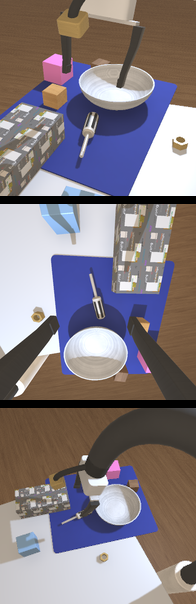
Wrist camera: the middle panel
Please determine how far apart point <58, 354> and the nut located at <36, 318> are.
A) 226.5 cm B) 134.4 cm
B
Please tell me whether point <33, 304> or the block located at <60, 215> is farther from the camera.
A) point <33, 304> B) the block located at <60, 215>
A
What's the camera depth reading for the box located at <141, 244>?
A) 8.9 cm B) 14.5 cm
B
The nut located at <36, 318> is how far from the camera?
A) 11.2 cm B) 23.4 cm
B
